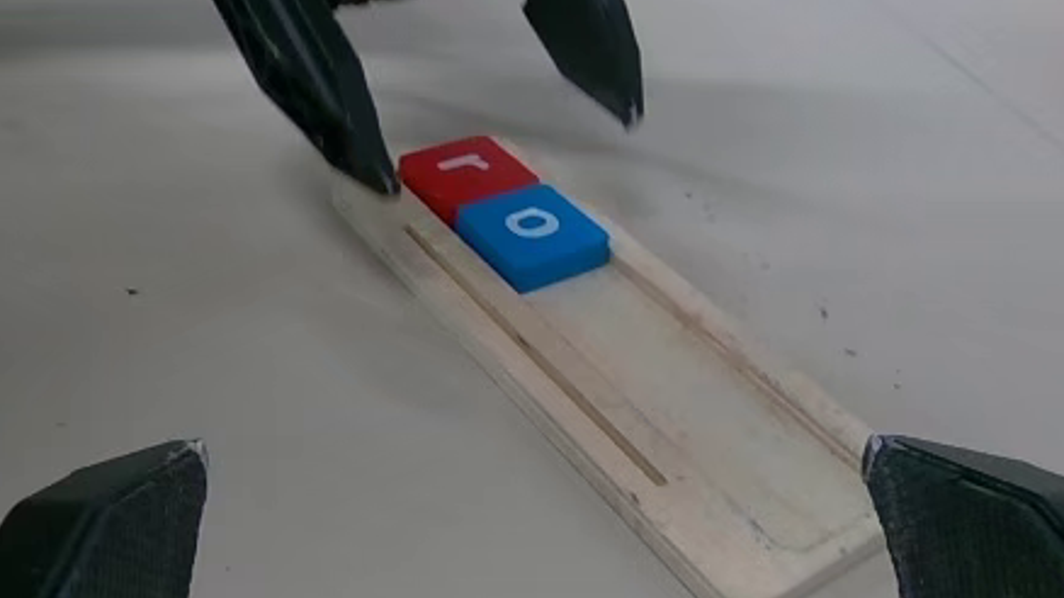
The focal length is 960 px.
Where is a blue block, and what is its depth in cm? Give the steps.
Position in the image: (525, 234)
Edges: (496, 197), (575, 277)
Size in the image = sqrt((575 - 496)**2 + (277 - 197)**2) = 112 px
Physical size ~ 3.1 cm
Depth = focal length * physical size / size in the image = 960 * 3.1 / 112 = 26.6 cm
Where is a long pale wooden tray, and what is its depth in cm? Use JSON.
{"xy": [720, 453], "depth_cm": 20.6}
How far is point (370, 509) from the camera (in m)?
0.190
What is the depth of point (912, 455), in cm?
9.3
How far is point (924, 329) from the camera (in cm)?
24.2
